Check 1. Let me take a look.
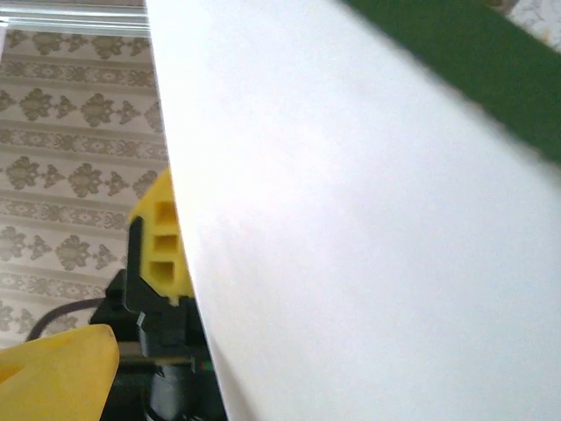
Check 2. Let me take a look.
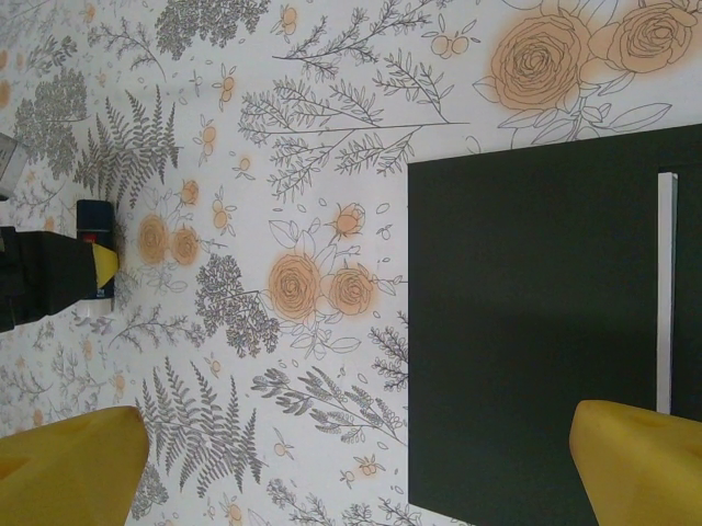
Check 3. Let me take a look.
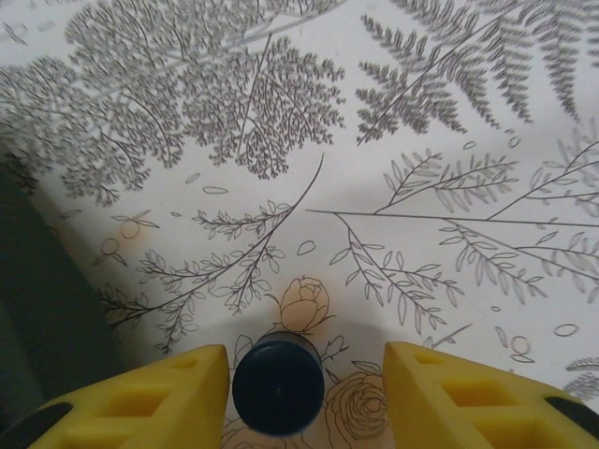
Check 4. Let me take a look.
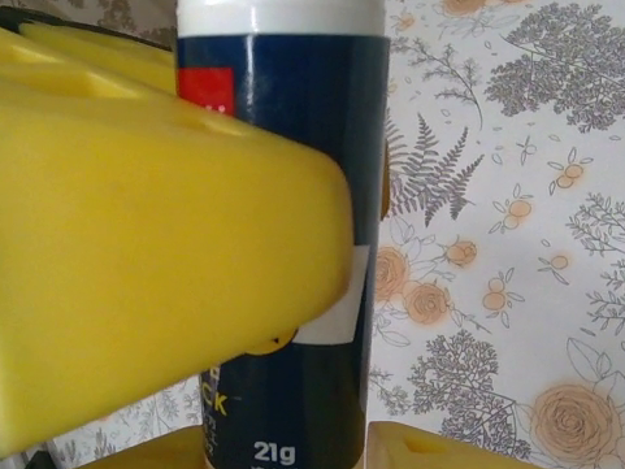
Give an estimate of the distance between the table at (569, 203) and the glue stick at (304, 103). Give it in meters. 0.300 metres
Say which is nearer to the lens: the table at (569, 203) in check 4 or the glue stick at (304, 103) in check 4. the glue stick
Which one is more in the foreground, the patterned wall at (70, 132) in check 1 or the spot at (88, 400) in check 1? the spot at (88, 400) in check 1
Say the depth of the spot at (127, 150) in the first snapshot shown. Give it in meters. 0.660 metres
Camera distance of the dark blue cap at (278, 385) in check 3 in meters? 0.096 metres
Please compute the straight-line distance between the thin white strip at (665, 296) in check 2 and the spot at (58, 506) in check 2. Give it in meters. 0.191 metres
